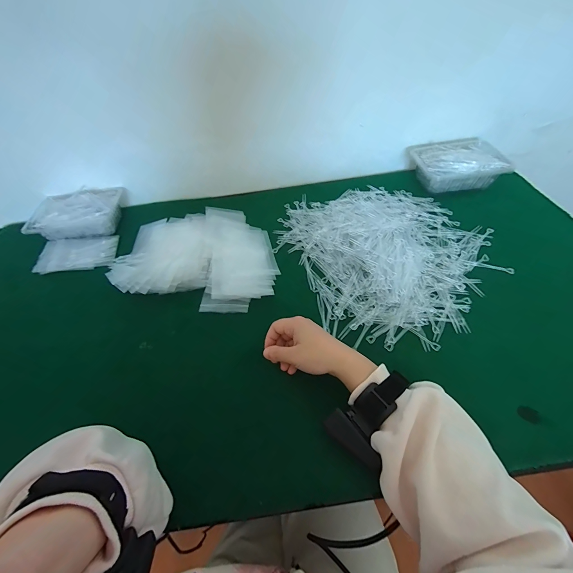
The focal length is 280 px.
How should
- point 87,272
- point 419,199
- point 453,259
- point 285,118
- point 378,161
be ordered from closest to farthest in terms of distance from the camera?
point 453,259 < point 87,272 < point 419,199 < point 285,118 < point 378,161

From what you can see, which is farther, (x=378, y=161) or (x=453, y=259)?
(x=378, y=161)

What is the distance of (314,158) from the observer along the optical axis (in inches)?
33.66

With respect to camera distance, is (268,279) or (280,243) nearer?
(268,279)

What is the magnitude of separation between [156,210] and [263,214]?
0.810ft

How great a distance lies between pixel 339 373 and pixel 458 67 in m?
0.83

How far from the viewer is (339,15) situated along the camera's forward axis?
635mm

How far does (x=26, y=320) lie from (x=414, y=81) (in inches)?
41.02

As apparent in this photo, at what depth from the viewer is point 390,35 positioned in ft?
2.23

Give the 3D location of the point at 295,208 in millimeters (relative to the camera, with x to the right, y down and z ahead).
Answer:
(20, -172, 620)

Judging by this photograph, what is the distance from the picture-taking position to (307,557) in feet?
1.31

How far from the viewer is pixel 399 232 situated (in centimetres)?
51.9

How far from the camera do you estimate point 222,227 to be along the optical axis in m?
0.56

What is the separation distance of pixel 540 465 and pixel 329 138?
82.4 centimetres

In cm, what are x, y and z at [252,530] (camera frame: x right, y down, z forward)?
(-5.5, 39.9, 46.2)

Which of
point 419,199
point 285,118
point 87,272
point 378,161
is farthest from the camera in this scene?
point 378,161

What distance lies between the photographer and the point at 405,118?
794mm

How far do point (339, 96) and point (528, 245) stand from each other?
582mm

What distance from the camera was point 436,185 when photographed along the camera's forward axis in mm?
587

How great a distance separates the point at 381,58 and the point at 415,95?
5.30 inches

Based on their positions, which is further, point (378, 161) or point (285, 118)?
point (378, 161)

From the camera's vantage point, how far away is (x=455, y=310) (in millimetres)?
433

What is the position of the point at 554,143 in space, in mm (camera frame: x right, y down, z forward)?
(657, -351, 693)
